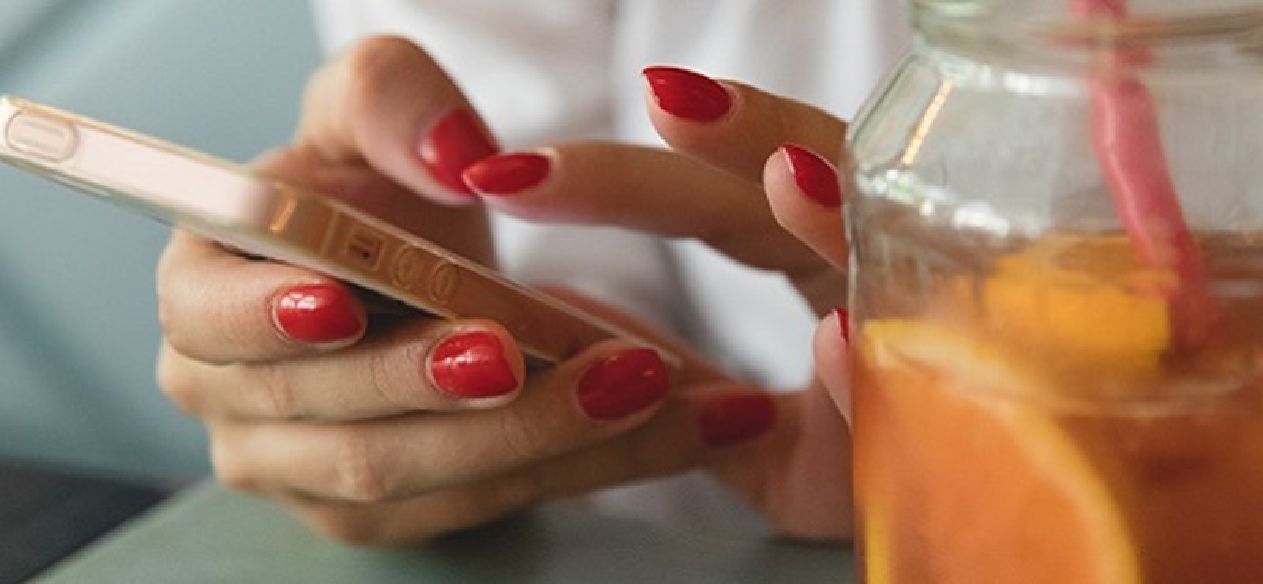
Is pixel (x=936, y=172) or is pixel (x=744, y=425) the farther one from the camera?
pixel (x=744, y=425)

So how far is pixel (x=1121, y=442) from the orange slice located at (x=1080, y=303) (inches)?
~0.9 inches

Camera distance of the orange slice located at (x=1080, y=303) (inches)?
~17.4 inches

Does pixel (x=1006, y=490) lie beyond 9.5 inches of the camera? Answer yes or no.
yes

